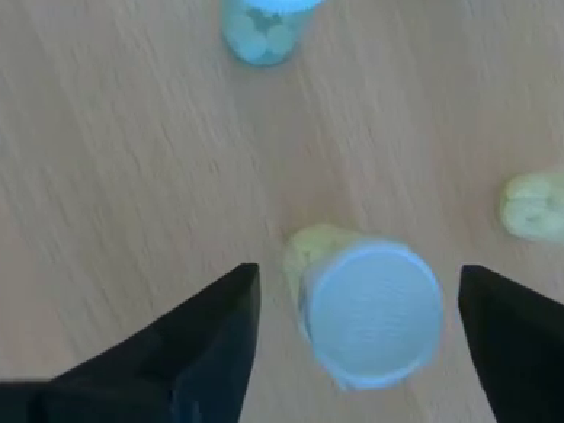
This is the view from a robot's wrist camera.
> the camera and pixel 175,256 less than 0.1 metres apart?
nope
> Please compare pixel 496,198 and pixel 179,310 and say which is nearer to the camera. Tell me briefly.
Should be pixel 179,310.
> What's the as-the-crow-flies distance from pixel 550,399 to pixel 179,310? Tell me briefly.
I'd say 0.061 metres.
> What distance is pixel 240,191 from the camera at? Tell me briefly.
Pixel 240,191 sits about 0.143 metres away.
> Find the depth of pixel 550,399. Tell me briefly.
Pixel 550,399 sits about 0.070 metres away.
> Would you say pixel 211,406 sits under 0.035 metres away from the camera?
nope
